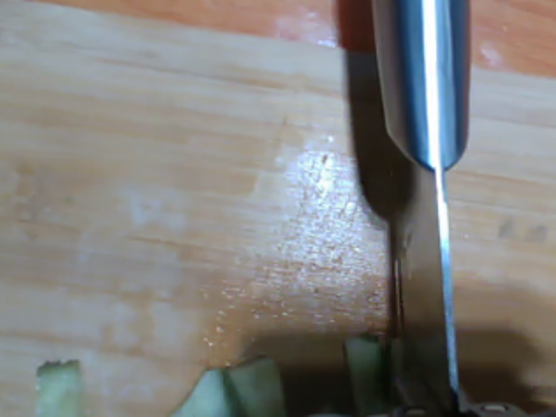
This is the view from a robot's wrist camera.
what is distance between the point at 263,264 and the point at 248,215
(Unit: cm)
1.7 cm
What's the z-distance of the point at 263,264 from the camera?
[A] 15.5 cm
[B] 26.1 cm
B
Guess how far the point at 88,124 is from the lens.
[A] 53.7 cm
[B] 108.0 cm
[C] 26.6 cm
C
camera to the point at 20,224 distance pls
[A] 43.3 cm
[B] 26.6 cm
B
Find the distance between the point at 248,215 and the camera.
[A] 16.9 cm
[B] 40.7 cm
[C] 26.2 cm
C
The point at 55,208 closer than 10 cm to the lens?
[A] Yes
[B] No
B
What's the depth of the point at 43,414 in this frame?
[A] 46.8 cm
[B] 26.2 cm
B
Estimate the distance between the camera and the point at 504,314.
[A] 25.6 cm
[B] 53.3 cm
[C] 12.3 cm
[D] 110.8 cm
A
